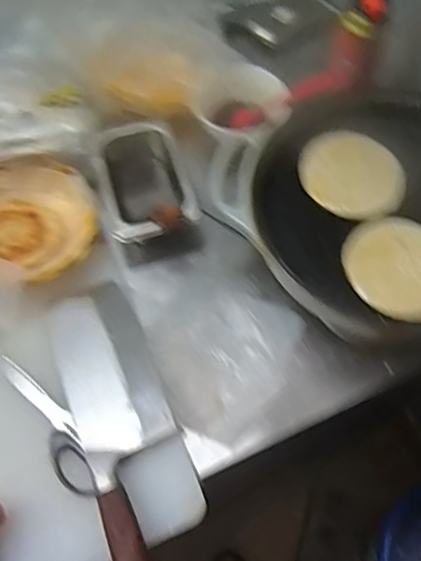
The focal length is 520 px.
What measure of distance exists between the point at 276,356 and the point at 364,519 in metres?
0.752

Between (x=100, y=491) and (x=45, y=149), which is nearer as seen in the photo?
(x=100, y=491)

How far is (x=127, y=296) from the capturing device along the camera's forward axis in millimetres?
644

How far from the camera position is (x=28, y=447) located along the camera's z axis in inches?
22.41

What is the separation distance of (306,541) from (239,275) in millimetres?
796

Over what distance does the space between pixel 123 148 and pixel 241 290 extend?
0.820 ft

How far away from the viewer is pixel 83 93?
69.2 cm

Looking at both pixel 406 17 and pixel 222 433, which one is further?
pixel 406 17

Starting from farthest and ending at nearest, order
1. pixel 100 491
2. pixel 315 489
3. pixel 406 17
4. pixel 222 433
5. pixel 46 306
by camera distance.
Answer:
pixel 315 489 > pixel 406 17 > pixel 46 306 > pixel 222 433 > pixel 100 491

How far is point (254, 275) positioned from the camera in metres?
0.667

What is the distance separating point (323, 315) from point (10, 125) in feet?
1.493

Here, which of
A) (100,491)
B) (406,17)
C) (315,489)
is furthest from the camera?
(315,489)

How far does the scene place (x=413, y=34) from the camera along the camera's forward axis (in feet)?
3.215

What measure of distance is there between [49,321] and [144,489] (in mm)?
224

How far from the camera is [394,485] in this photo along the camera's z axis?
45.20 inches

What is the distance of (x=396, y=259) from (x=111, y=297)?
1.117ft

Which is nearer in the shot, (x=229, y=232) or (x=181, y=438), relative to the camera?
(x=181, y=438)

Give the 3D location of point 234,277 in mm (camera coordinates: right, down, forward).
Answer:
(33, -4, 671)

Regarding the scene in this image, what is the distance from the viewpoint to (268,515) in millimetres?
1203

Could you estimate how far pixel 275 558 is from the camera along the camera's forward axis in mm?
1185

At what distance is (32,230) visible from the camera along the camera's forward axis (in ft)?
2.159

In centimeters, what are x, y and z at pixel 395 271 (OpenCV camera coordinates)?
(21.3, -1.1, 58.3)

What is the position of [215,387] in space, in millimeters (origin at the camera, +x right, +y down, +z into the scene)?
(7, 121, 603)
